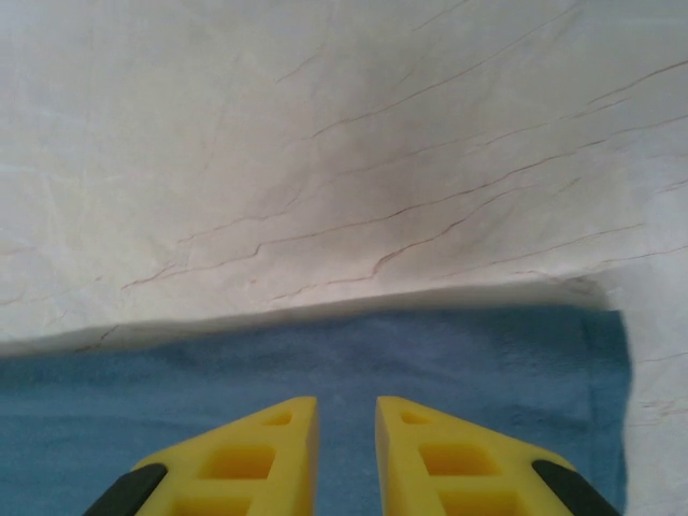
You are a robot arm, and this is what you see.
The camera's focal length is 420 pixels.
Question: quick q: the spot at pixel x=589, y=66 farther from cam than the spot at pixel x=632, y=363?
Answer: no

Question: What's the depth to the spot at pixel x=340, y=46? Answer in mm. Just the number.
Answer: 101

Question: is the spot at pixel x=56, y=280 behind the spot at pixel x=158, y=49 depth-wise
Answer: yes

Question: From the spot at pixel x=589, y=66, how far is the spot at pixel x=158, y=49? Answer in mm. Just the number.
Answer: 105

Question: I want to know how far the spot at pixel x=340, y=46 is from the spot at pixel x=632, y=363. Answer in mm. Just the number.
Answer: 116

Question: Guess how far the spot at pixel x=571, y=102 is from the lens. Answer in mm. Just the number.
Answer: 98

